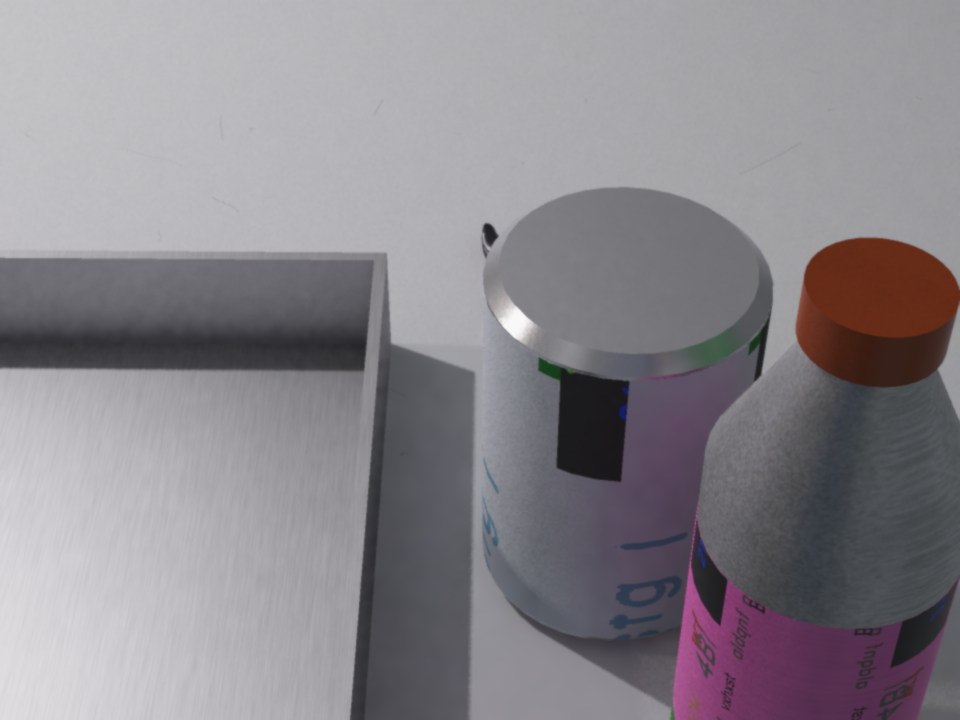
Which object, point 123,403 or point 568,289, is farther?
point 123,403

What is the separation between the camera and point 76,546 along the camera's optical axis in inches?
19.69

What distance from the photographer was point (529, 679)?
46.9cm

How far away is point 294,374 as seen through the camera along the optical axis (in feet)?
1.819

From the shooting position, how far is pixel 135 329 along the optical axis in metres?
0.562

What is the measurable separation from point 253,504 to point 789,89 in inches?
11.78

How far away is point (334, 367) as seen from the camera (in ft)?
1.827

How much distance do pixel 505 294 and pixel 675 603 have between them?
4.24 inches

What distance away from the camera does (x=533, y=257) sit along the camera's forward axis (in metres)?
0.431

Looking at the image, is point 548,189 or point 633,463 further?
point 548,189

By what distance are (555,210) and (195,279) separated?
152mm

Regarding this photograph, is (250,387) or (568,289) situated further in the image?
(250,387)

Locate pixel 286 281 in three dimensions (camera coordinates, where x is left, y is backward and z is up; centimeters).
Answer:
(6.3, -54.7, 2.5)

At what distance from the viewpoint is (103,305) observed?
554 mm

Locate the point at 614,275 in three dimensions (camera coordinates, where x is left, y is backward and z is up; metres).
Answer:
(-0.034, -0.425, 0.021)

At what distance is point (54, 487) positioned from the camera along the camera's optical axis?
518mm

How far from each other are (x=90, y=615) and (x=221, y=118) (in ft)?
0.821
